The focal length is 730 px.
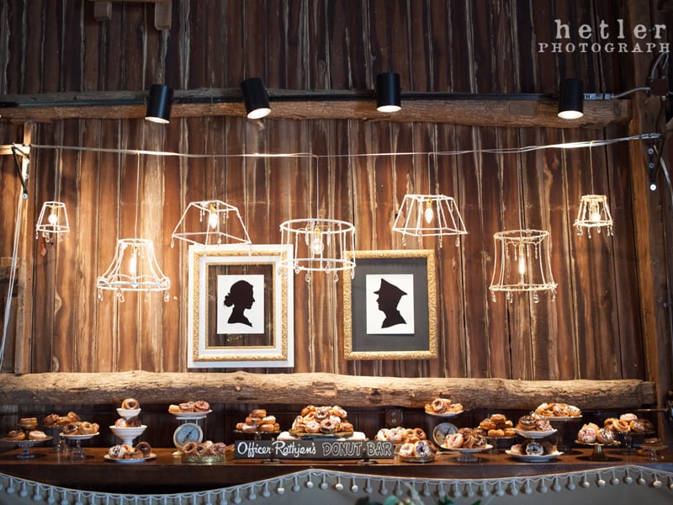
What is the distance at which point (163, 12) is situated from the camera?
5.44 m

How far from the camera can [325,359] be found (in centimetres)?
518

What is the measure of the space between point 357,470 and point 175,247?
2.10 metres

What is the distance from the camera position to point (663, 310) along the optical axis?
5030 mm

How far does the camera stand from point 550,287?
4.89m

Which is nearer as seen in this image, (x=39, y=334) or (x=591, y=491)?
(x=591, y=491)

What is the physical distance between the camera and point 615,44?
5.51m

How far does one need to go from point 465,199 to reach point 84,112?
2875 millimetres

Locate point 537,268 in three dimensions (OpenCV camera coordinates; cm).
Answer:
(146, 11, 529)

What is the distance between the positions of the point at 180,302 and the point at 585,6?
12.4 ft

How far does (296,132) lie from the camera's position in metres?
5.41

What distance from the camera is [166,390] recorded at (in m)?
5.03

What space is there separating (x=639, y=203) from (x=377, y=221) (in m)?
1.87

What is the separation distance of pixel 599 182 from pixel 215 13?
3.15 m

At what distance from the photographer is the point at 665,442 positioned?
16.1 ft

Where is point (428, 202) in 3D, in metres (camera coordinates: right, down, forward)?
(0.60, -0.33, 4.76)

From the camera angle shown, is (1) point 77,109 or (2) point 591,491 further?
(1) point 77,109

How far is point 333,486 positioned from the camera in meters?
4.30

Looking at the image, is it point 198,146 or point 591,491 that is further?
point 198,146

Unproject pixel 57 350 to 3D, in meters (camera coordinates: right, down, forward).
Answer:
(-2.01, 0.71, 5.23)

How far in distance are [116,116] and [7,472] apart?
8.42 ft
